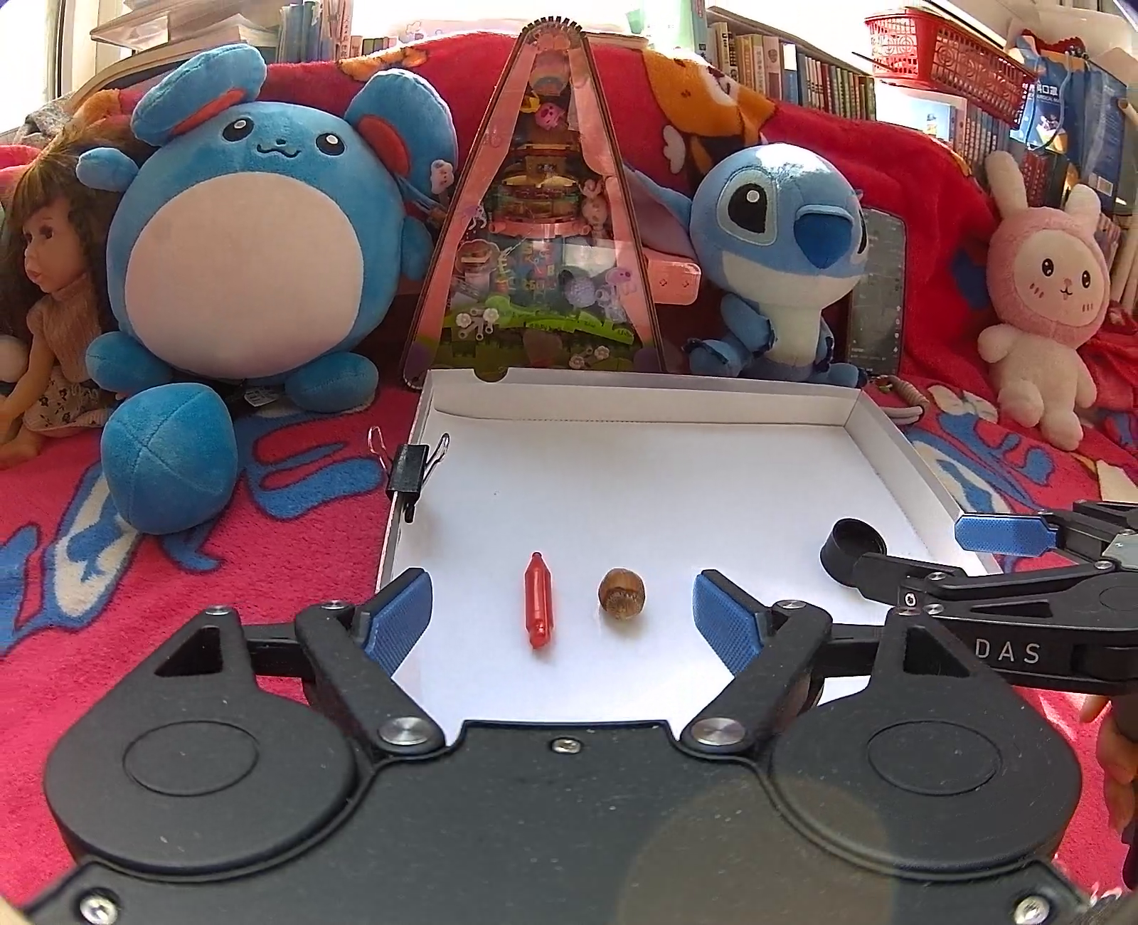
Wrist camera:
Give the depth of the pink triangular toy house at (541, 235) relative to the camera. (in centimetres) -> It's roughly 31.6 centimetres from the lens.
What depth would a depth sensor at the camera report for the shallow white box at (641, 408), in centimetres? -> Depth: 32.9 centimetres.
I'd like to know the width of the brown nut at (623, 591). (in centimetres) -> It measures about 1.9 centimetres.
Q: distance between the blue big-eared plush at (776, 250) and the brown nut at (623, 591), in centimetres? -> That's roughly 24.2 centimetres.
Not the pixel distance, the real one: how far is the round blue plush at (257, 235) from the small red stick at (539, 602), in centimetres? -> I'd say 23.5 centimetres.
